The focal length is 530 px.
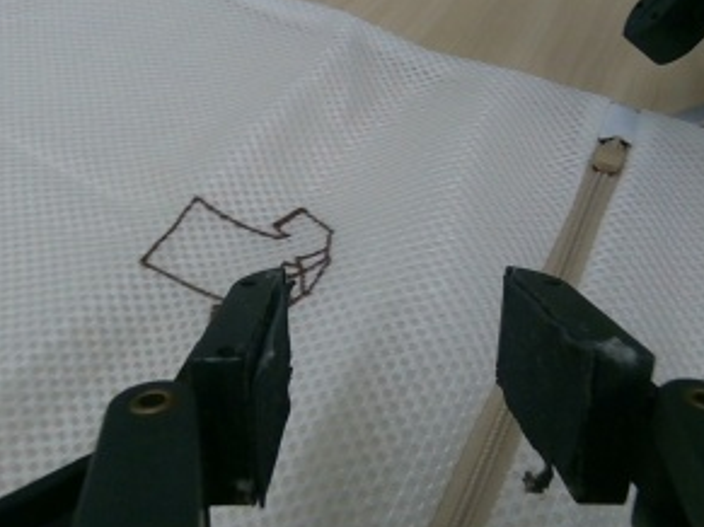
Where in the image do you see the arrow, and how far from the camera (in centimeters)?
[240, 245], 19.1 centimeters

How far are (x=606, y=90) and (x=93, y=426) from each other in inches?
10.44

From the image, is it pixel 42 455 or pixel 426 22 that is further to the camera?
pixel 426 22

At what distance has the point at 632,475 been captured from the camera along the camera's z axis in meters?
0.072

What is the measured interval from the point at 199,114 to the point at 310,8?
0.096 m

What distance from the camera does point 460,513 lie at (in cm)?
14.2

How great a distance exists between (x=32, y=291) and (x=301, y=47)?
165 millimetres

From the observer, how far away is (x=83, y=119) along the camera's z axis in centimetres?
22.7

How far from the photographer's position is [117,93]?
238 mm

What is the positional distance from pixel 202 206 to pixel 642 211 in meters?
0.166

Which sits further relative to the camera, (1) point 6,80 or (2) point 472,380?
(1) point 6,80

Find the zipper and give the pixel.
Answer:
(555, 259)

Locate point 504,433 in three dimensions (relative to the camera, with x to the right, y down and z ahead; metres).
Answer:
(0.045, 0.051, 0.155)

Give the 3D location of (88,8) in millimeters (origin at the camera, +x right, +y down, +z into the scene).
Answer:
(-140, -135, 279)

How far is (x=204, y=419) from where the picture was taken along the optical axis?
2.75 inches

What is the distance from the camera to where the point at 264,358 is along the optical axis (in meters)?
0.077

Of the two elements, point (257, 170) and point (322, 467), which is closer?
point (322, 467)

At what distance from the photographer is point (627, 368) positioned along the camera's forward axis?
0.227 feet

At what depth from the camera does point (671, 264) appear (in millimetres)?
181
